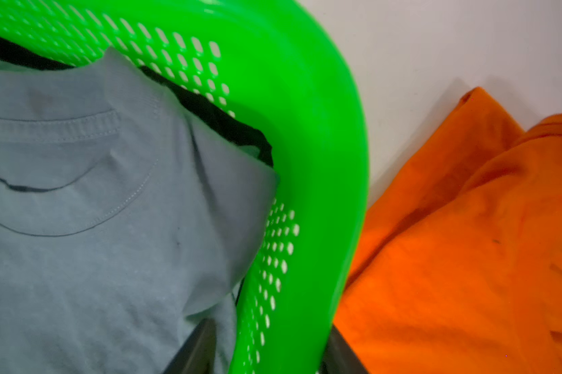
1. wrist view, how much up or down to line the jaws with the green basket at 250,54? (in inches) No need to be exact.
up by 4 inches
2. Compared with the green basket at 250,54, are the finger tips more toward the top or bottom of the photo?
bottom
